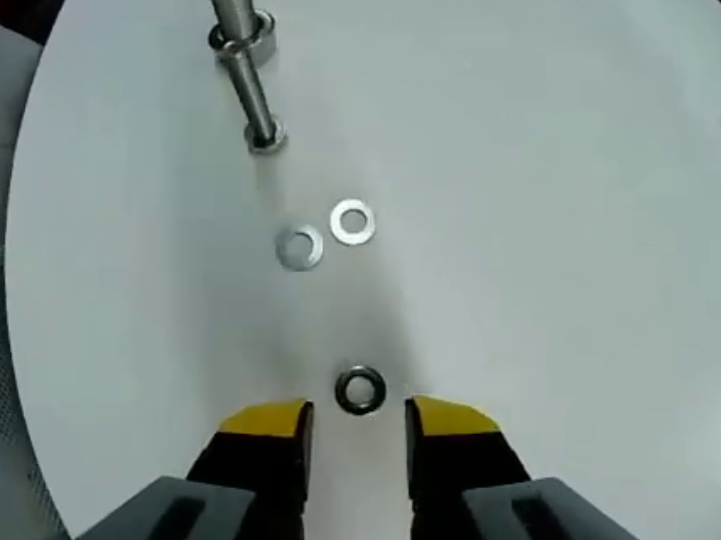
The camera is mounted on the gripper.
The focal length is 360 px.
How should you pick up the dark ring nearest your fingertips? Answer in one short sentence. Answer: Grip it gently by its outer edges, keeping your fingertips low to the surface.
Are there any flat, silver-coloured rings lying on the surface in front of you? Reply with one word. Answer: Yes
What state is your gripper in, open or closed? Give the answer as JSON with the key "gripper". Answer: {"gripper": "open"}
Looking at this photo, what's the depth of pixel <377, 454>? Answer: 12.6 cm
